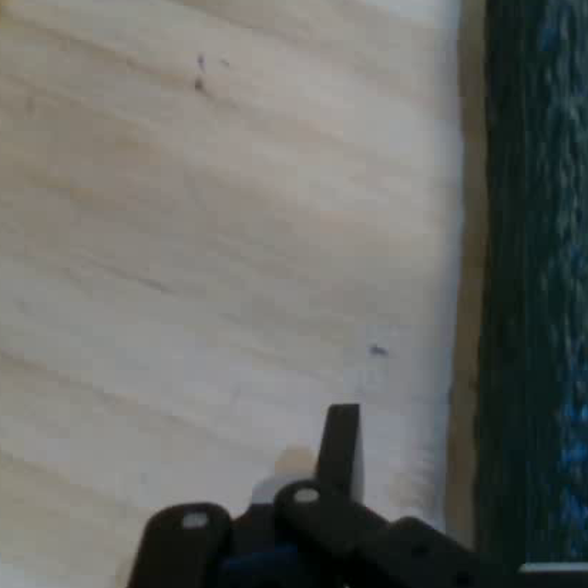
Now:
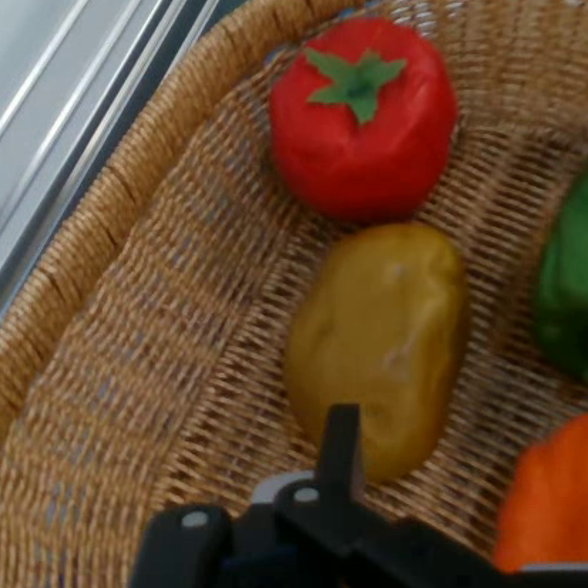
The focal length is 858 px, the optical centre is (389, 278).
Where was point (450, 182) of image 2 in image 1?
out of view
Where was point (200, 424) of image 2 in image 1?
out of view
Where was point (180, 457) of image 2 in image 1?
out of view
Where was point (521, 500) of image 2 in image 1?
out of view
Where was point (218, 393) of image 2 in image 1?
out of view
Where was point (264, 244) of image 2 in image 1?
out of view
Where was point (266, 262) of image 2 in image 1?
out of view
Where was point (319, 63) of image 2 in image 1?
out of view
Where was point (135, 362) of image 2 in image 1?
out of view
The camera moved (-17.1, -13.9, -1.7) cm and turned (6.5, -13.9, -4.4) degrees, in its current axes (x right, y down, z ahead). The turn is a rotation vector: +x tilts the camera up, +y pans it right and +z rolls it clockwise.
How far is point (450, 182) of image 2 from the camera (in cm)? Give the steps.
In image 1: out of view, so can't triangulate
Depth by eye ≈ 36.7 cm
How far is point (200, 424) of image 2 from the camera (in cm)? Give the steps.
In image 1: out of view, so can't triangulate
Depth by eye ≈ 33.3 cm
